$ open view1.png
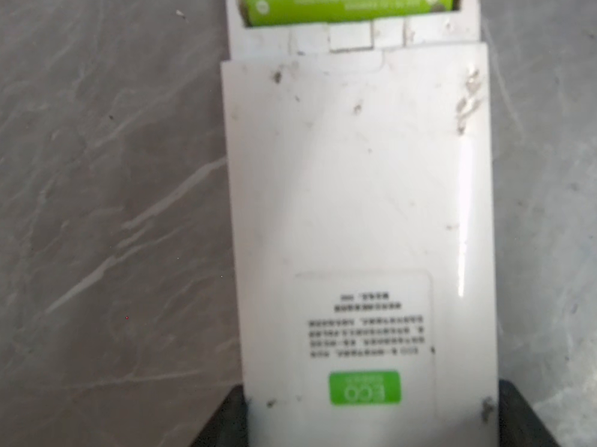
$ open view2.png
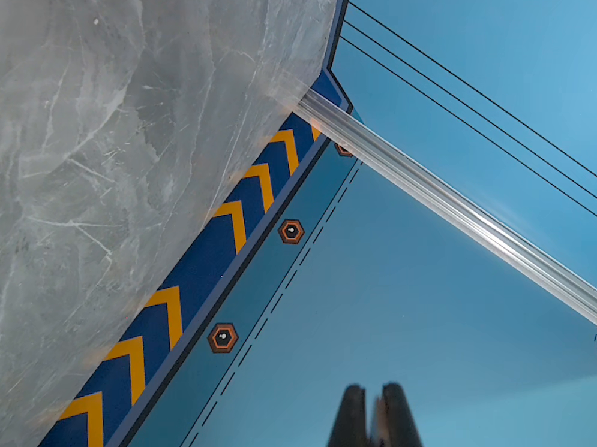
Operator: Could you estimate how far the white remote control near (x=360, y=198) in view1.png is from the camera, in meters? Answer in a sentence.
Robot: The distance from the camera to the white remote control near (x=360, y=198) in view1.png is 0.080 metres.
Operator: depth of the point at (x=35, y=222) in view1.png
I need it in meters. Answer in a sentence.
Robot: The photo places the point at (x=35, y=222) in view1.png at a depth of 0.143 metres.
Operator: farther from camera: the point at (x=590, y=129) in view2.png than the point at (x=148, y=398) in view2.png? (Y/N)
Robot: N
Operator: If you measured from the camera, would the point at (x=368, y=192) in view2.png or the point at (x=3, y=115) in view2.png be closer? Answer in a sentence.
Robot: When the point at (x=368, y=192) in view2.png and the point at (x=3, y=115) in view2.png are compared by distance to the camera, the closer is the point at (x=3, y=115) in view2.png.
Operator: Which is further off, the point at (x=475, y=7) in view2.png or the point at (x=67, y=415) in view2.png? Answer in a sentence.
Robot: For the point at (x=475, y=7) in view2.png versus the point at (x=67, y=415) in view2.png, the deeper object is the point at (x=67, y=415) in view2.png.
